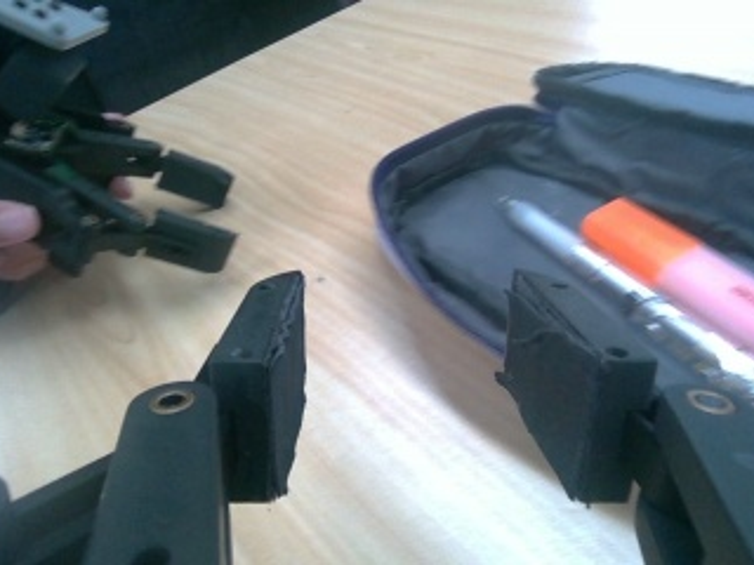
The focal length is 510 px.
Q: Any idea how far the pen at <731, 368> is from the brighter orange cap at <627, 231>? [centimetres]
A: Close to 6.4 centimetres.
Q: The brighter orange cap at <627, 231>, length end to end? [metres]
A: It's about 0.036 metres long.
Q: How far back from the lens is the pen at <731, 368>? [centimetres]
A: The pen at <731, 368> sits about 16.7 centimetres away.
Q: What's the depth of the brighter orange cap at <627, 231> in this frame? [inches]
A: The camera is 8.1 inches from the brighter orange cap at <627, 231>.
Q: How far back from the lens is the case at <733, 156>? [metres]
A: I'd say 0.214 metres.
